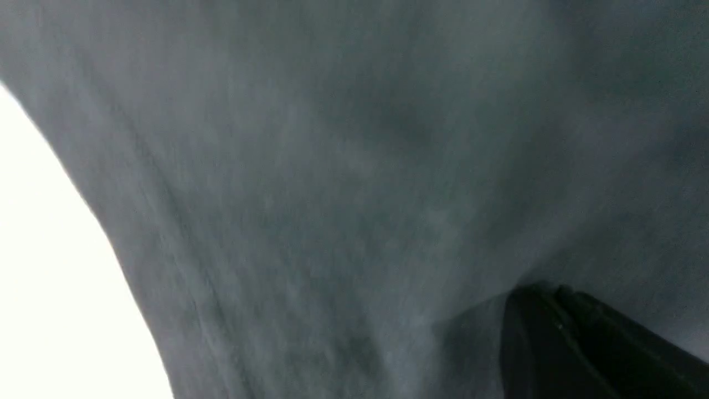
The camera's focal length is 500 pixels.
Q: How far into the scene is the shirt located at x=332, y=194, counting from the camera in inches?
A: 5.3 inches
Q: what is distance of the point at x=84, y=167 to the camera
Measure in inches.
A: 5.2 inches
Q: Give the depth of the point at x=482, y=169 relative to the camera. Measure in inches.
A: 5.2 inches
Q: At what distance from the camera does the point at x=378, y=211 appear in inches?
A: 5.3 inches
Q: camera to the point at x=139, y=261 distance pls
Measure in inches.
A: 5.6 inches
